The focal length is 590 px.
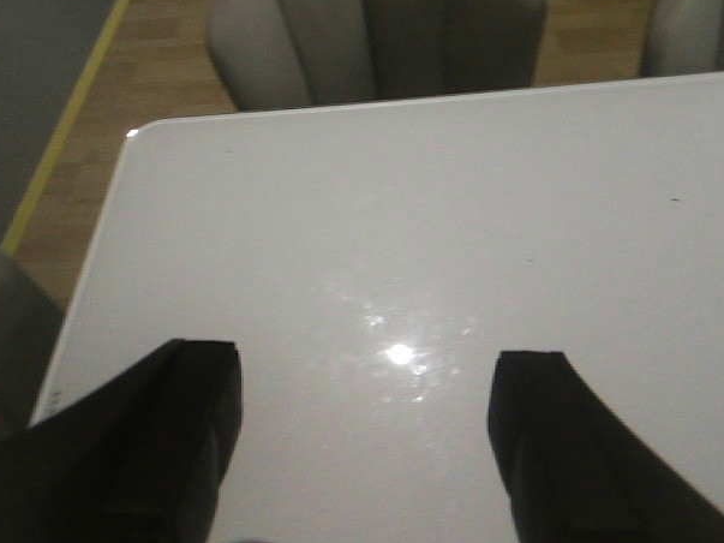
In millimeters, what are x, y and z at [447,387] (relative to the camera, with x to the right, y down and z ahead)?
(75, 101, 518)

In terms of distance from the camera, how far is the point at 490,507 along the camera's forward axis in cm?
46.1

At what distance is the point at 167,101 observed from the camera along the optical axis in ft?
6.610

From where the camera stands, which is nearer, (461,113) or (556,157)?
(556,157)

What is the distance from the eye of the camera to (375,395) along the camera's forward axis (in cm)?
52.3

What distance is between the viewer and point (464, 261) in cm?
58.9

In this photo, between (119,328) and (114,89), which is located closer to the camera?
(119,328)

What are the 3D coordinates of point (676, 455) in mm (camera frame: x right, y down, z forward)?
(244, 143, 463)

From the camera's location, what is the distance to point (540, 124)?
678 millimetres

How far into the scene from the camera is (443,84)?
987mm

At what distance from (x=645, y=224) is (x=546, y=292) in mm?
129

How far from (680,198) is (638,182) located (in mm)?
43

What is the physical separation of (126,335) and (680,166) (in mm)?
595

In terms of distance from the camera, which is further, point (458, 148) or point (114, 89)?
point (114, 89)

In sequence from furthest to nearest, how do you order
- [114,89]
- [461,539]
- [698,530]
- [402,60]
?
[114,89] > [402,60] > [461,539] > [698,530]

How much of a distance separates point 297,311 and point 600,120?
16.02 inches

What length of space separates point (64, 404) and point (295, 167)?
13.47 inches

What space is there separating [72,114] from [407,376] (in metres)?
1.943

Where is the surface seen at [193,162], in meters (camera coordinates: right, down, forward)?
(-0.204, -0.132, 0.716)

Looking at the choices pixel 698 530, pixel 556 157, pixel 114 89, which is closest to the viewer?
pixel 698 530

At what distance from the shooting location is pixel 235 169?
0.701 metres

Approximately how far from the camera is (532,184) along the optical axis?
0.631m

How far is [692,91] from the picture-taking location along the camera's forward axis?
2.209 ft
